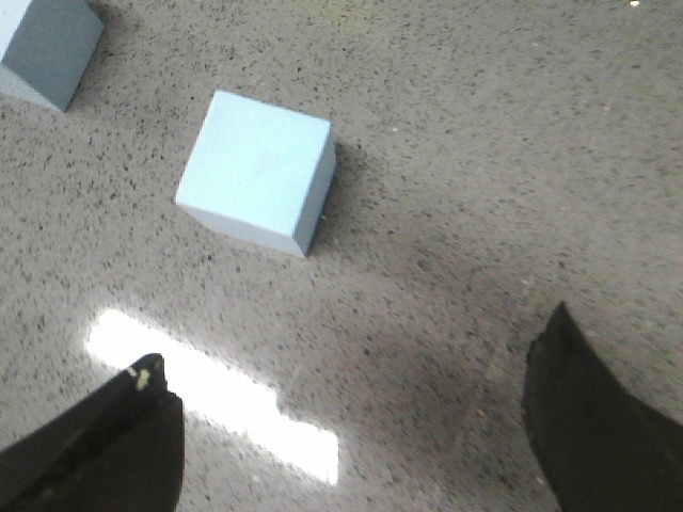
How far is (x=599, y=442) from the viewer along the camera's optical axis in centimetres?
8.6

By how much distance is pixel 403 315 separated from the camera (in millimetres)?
288

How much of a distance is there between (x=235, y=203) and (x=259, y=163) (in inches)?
0.84

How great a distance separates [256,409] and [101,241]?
129mm

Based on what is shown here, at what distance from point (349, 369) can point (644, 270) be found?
6.65 inches

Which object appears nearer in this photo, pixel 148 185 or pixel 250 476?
pixel 250 476

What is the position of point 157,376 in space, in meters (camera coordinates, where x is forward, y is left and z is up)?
(0.104, 0.036, -0.026)

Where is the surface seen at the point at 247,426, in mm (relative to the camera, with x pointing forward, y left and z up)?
(279, 48, -96)

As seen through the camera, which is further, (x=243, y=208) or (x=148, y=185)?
(x=148, y=185)

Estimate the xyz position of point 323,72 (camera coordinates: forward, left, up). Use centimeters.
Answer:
(31.6, 0.9, 10.3)

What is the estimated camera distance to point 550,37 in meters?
0.316

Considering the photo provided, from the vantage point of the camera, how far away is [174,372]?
285mm

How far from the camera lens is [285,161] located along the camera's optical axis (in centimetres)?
24.1

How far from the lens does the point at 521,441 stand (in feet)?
0.897

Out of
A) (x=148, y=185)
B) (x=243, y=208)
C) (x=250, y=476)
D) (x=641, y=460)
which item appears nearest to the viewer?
(x=641, y=460)

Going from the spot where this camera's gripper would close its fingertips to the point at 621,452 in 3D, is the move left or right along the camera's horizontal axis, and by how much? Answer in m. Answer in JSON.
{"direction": "right", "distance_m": 0.039}

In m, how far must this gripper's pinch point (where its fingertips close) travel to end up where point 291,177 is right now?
0.140

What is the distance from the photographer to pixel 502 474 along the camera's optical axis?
0.888ft

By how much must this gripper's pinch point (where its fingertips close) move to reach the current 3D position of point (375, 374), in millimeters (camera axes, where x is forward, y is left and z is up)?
(165, -17, -38)

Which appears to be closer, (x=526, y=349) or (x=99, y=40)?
(x=526, y=349)

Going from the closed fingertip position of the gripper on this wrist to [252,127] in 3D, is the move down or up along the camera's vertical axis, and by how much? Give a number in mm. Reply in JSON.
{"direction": "up", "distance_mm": 86}

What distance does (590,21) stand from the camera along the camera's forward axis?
31.7 cm

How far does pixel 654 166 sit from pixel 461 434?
184 mm

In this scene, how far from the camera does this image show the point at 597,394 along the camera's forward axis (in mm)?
89

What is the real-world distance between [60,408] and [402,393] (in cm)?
18.3

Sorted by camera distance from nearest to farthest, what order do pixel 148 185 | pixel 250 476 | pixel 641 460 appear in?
pixel 641 460 → pixel 250 476 → pixel 148 185

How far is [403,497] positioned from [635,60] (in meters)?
0.279
